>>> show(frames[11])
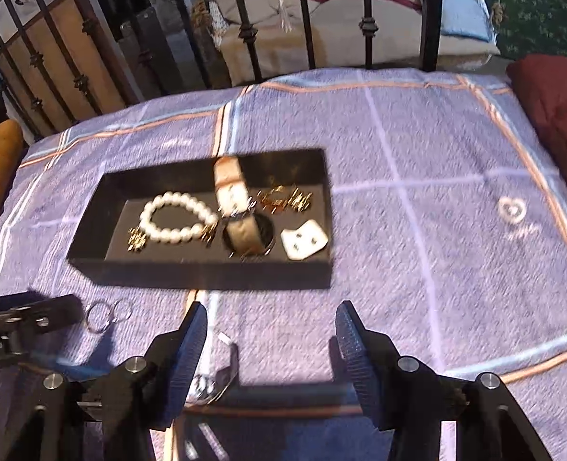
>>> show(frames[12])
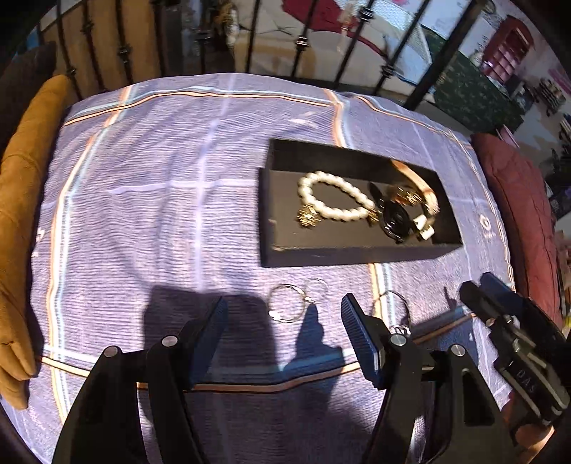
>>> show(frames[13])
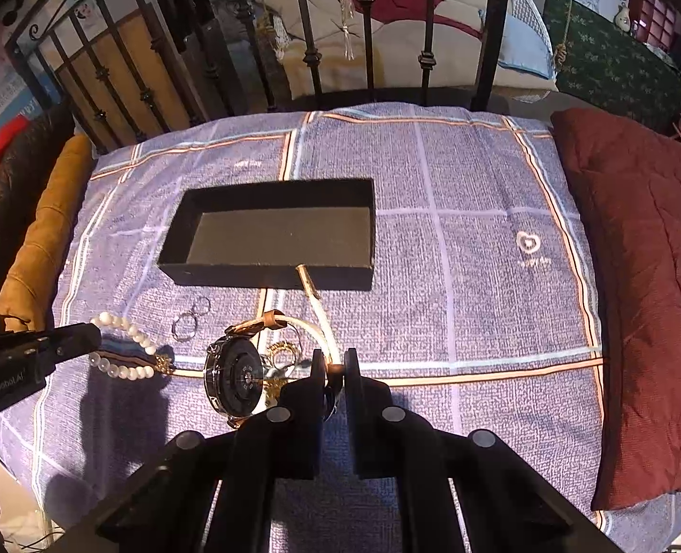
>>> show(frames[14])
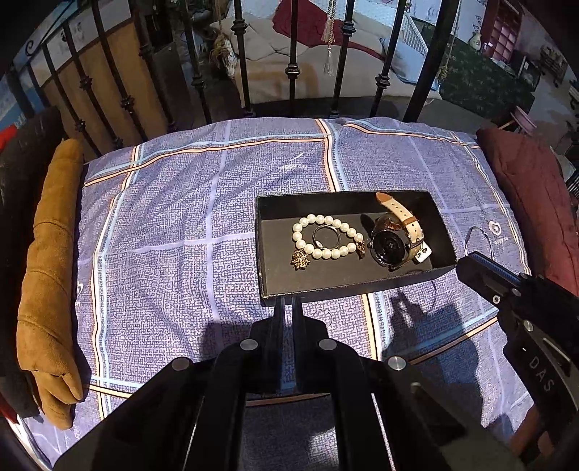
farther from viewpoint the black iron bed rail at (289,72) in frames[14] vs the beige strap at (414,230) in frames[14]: black iron bed rail
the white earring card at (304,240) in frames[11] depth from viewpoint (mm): 209
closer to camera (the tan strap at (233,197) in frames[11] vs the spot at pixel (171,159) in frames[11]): tan strap at (233,197) in frames[11]
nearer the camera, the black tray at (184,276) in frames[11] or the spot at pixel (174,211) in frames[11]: black tray at (184,276) in frames[11]
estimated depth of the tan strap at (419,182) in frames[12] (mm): 164
